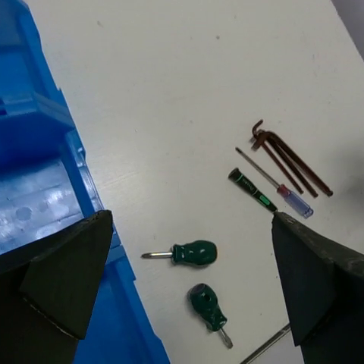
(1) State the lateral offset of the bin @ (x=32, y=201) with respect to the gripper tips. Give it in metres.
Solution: For the bin @ (x=32, y=201): 0.192 metres to the left.
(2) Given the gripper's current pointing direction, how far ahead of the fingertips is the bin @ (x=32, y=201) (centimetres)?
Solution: Around 12.0 centimetres to go.
